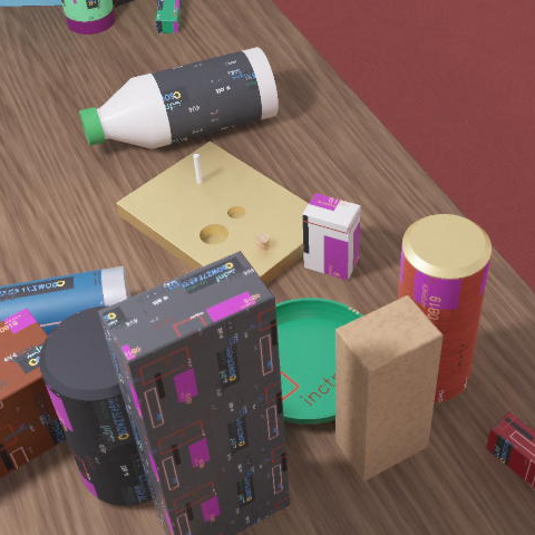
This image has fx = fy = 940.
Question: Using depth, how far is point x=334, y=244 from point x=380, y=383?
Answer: 18 centimetres.

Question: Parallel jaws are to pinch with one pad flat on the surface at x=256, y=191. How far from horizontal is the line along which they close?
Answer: 90°.

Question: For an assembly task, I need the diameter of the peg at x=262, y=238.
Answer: 1 centimetre.

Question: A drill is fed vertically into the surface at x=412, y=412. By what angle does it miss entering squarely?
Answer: 90°.

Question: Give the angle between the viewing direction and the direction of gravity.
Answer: 43°.

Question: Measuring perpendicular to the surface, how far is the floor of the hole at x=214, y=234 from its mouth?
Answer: 1 centimetre.

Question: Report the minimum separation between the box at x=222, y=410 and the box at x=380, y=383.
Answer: 5 centimetres.

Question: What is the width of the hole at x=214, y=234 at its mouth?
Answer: 2 centimetres.

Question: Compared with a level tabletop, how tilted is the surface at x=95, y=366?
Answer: 0°.

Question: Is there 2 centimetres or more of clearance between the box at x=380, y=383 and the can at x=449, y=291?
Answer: Nope.

